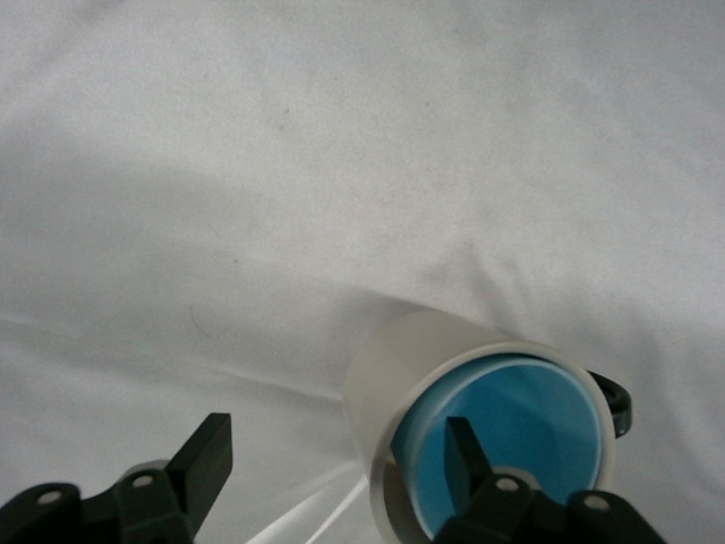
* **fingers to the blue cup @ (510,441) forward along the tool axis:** 45 millimetres.
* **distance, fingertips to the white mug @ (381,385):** 33 millimetres.
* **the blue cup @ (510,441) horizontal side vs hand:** Right.
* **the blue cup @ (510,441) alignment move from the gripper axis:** Right by 80 millimetres, down by 21 millimetres.
